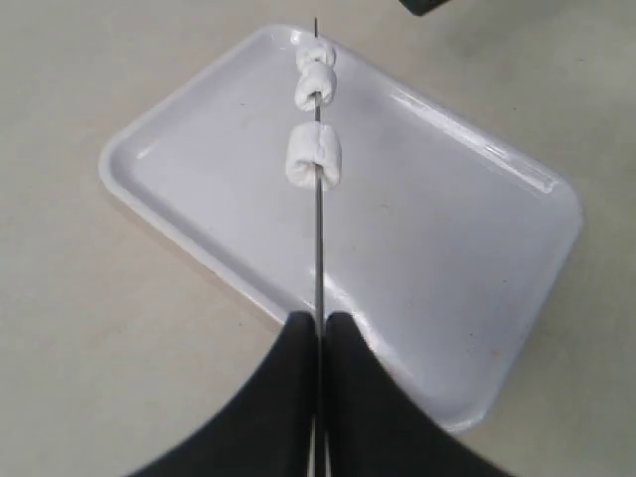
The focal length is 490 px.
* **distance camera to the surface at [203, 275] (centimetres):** 27
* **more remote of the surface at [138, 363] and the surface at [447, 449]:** surface at [138, 363]
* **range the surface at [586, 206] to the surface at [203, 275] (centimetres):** 25
